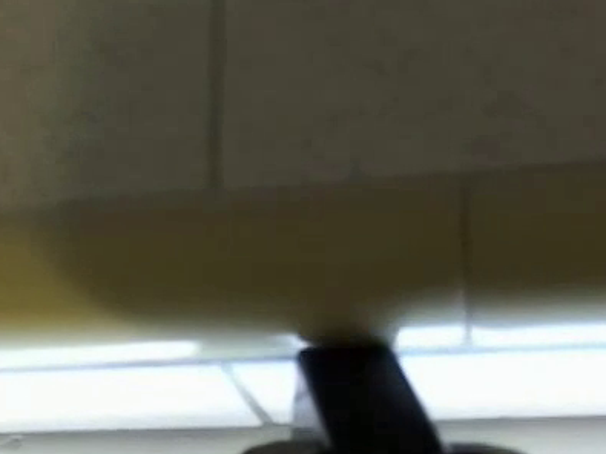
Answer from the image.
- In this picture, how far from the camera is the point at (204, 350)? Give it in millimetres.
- 167 millimeters
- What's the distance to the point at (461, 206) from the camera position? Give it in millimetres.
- 157 millimeters
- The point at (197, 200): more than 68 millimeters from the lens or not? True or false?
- true
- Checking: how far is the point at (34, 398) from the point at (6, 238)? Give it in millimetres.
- 39 millimeters
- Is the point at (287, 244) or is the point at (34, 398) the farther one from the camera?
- the point at (34, 398)
